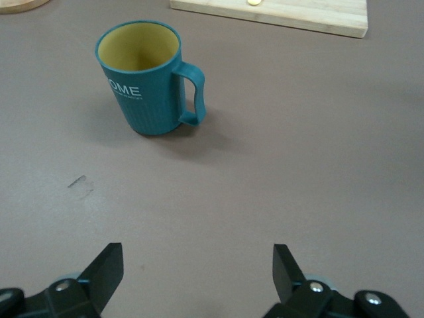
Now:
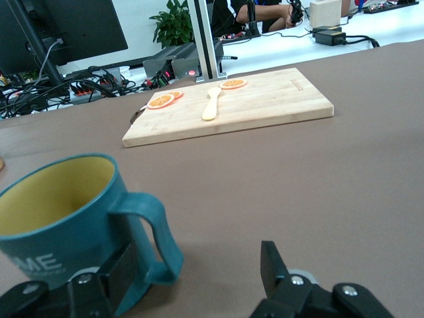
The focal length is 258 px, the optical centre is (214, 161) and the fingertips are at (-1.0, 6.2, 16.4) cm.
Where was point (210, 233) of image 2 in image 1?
[226, 103]
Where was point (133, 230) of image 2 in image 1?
[180, 86]
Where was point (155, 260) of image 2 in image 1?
[187, 109]
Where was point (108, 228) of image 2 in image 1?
[169, 82]
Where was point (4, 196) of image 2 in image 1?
[105, 37]
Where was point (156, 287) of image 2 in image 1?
[184, 125]
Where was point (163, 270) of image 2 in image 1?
[191, 117]
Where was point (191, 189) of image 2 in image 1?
[220, 67]
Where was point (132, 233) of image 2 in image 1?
[179, 88]
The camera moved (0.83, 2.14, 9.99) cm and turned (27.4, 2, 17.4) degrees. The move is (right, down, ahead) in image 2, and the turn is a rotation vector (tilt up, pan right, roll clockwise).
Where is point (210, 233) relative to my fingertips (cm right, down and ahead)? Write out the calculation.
Match in image 1: (226, 103)
Lens distortion: small
With the camera's turn undone = (226, 103) rotated by (-27.4, -2, -17.4) degrees = (218, 227)
Parallax in x = 218 - 210 = 8 px, too small to triangulate
Estimated depth: about 23.6 cm
Right of the camera = (x - centre x) * depth / focal length = (210 - 214) * 23.6 / 258 = -0.4 cm
Down from the camera = (y - centre y) * depth / focal length = (233 - 161) * 23.6 / 258 = 6.6 cm
From the fingertips = (right, down, depth) - fingertips = (-0.4, 6.6, 23.6) - (-1.0, 6.2, 16.4) = (0.6, 0.4, 7.2) cm
If I closed now, would that point be between the fingertips? no
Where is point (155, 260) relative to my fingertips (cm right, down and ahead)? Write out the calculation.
Match in image 1: (187, 109)
Lens distortion: small
With the camera's turn undone = (187, 109) rotated by (-27.4, -2, -17.4) degrees = (181, 246)
Parallax in x = 181 - 155 = 26 px
Pixels from centre = 181 - 214 = -33 px
Depth = (focal length * move right - pixels from centre * move ahead) / parallax = (258 * 0.83 - (-33) * 9.99) / 26 = (214.14 - (-329.67)) / 26 = 543.81 / 26 = 20.9 cm
Right of the camera = (x - centre x) * depth / focal length = (155 - 214) * 20.9 / 258 = -4.8 cm
Down from the camera = (y - centre y) * depth / focal length = (260 - 161) * 20.9 / 258 = 8.0 cm
From the fingertips = (right, down, depth) - fingertips = (-4.8, 8.0, 20.9) - (-1.0, 6.2, 16.4) = (-3.8, 1.8, 4.5) cm
If I closed now, would that point be between the fingertips? no
